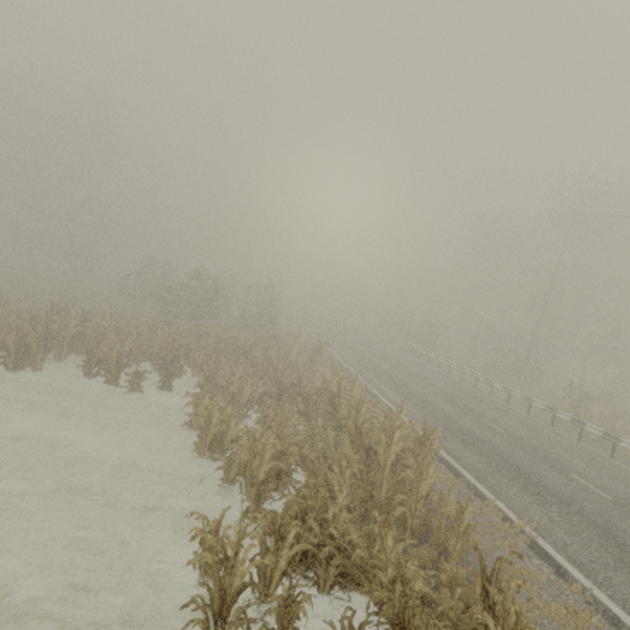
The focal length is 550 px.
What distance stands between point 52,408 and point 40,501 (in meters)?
5.98

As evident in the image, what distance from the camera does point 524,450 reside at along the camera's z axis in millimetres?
17142

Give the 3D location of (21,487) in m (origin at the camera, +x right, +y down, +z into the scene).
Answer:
(-5.75, 3.45, 11.32)

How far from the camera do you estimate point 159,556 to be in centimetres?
956

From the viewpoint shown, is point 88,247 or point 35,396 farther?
point 88,247

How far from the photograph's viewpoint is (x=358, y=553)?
8009 mm

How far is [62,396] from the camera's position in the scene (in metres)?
17.5

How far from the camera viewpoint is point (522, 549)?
33.5 feet

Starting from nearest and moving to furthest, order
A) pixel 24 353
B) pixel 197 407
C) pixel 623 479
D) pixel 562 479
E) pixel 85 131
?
pixel 197 407 < pixel 562 479 < pixel 623 479 < pixel 24 353 < pixel 85 131

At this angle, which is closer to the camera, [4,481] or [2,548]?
[2,548]

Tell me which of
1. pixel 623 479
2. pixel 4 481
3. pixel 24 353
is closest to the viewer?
pixel 4 481

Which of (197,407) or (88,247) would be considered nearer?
(197,407)

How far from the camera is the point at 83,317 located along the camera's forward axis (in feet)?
72.1

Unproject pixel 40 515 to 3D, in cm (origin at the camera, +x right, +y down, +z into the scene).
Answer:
(-493, 367, 1034)

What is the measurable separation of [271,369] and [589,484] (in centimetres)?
1110

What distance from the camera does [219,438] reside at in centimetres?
1351
